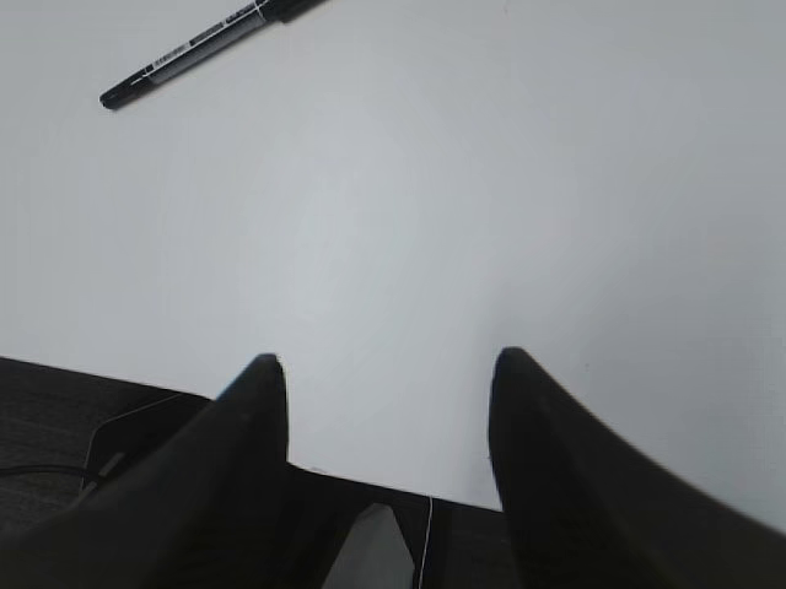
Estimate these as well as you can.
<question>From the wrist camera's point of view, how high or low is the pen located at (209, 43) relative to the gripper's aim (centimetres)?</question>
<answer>5.3 cm up</answer>
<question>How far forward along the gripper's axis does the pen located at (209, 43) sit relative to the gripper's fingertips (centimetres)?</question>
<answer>Approx. 20.8 cm</answer>
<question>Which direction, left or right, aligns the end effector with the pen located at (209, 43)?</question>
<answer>Left</answer>
